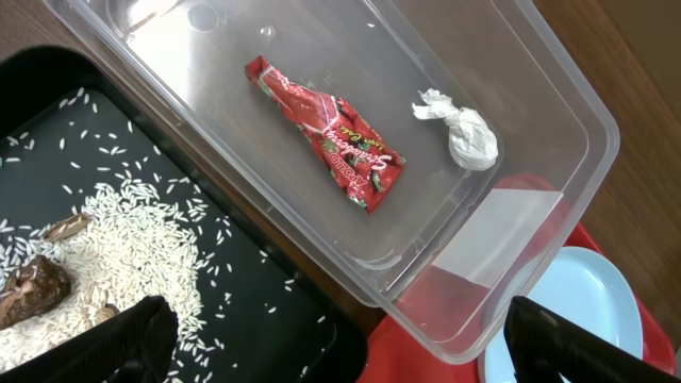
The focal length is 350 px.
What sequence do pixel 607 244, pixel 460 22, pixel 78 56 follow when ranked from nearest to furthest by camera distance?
pixel 78 56 < pixel 460 22 < pixel 607 244

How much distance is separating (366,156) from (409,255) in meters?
0.088

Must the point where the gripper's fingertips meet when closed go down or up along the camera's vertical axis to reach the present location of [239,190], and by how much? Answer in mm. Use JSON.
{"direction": "up", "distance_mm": 35}

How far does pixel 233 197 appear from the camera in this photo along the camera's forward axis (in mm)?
241

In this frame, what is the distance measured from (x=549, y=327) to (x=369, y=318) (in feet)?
0.690

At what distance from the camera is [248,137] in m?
0.247

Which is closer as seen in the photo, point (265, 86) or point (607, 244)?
point (265, 86)

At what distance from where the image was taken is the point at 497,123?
0.289 m

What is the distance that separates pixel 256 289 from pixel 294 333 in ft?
0.140

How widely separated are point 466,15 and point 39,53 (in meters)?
0.254

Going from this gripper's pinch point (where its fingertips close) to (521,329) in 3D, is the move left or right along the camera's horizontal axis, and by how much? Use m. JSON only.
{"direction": "right", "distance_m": 0.047}

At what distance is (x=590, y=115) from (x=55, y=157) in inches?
13.13

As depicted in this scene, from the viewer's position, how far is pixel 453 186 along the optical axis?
0.295 metres

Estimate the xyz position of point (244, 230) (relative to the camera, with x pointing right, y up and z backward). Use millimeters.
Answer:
(-68, -27, -244)

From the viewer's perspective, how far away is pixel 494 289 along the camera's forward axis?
19.8 centimetres

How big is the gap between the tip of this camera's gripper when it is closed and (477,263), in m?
0.158

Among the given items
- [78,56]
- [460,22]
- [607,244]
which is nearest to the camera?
[78,56]

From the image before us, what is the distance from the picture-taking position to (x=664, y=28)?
14.16 inches

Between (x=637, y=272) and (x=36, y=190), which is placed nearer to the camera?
(x=36, y=190)

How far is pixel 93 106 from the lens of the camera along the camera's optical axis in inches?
8.59

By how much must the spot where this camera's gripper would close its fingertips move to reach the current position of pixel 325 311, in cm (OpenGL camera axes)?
(-1.1, -5.5, -16.3)

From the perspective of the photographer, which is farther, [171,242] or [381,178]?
[381,178]

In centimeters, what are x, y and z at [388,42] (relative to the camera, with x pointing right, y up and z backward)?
(3.9, 12.3, -28.2)

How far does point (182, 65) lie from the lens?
0.236 metres

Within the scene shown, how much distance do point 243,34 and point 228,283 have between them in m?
0.178

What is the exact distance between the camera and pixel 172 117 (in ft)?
0.758

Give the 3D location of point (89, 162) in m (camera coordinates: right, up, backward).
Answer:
(-0.159, 0.019, -0.217)
